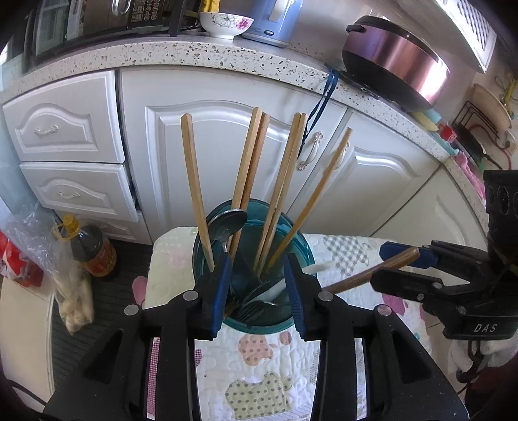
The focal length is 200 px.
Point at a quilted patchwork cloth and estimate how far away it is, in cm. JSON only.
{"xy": [259, 372], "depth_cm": 20.5}
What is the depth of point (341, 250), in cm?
36.8
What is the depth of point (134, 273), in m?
0.654
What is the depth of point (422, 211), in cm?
52.3
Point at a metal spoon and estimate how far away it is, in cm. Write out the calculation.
Location: (229, 218)
Endpoints: (216, 240), (236, 208)
Apparent span = √((236 − 216)² + (240 − 208)²) = 38 px
True span ≈ 3.3 cm
Distance from the camera = focal length × true span ÷ apparent span = 200 × 3.3 ÷ 38 = 17.4 cm
